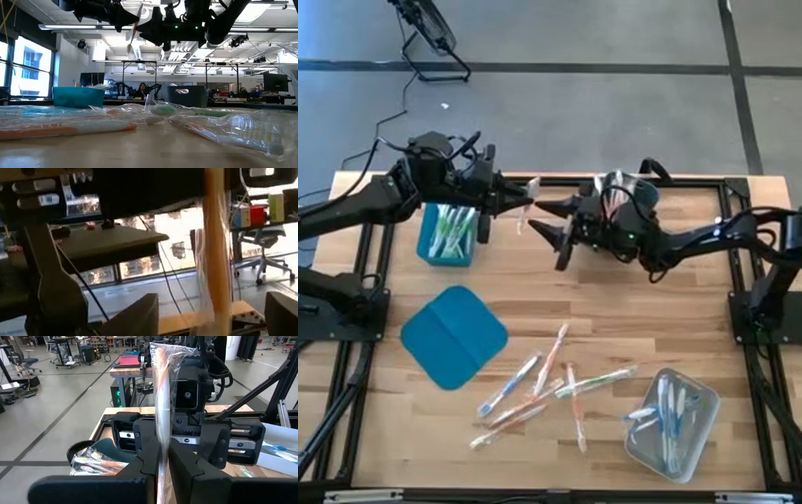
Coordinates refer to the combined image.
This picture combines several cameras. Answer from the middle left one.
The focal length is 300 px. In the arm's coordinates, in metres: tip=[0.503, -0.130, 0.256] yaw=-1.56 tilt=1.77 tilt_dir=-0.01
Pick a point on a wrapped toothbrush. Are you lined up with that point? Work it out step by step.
Wrapped toothbrush: pixel (210, 297)
Where the gripper would land if lowered straight down: (217, 301)
Offset right in the image ~ -0.002 m
Offset up in the image ~ 0.002 m
Image right, in the arm's axes = (cos(yaw), sin(yaw)) = (cos(-1.56), sin(-1.56)) = (0.011, -1.000)
Image up, in the arm's axes = (-sin(yaw), cos(yaw)) = (1.000, 0.011)
Move = offset right * image right + offset up * image up = -0.002 * (0.011, -1.000) + 0.002 * (1.000, 0.011) = (0.002, 0.002) m
Goal = tip + move = (0.503, -0.130) + (0.002, 0.002) = (0.505, -0.128) m
Length of the move = sqrt(0.002**2 + 0.002**2) = 0.003 m
Lined up (within 0.02 m)? 0.003 < 0.02, so yes
